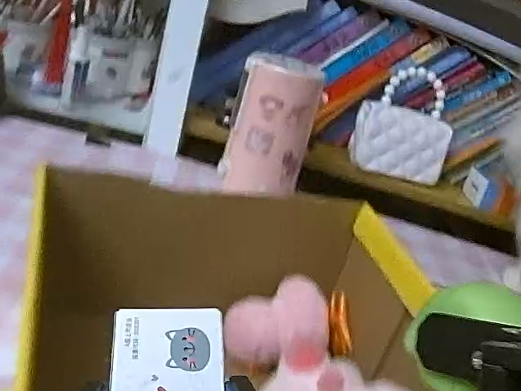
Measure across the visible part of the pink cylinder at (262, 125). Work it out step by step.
True size: about 8.5 cm
Edges: (232, 117), (309, 137)
Size in the image = sqrt((309 - 232)^2 + (137 - 117)^2) = 80 px
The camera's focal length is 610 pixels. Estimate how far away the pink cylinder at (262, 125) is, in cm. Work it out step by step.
Distance = focal length * true size / size in the image = 610 * 8.5 / 80 = 64.8 cm
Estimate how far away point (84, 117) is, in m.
0.847
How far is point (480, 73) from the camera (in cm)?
74.0
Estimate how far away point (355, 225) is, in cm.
45.5
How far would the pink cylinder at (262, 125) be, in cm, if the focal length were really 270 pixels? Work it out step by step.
Distance = focal length * true size / size in the image = 270 * 8.5 / 80 = 28.7 cm
